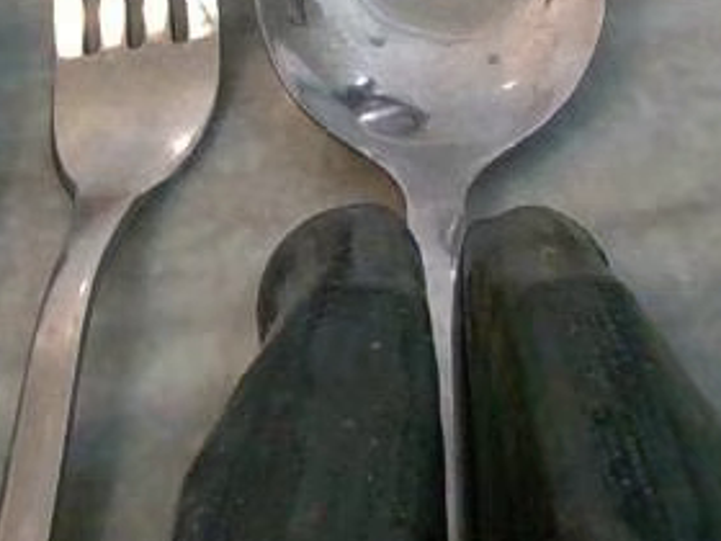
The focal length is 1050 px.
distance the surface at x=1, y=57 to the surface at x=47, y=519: 6.7 cm
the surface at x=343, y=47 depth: 12.0 cm
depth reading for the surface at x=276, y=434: 6.9 cm
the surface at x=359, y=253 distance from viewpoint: 9.5 cm
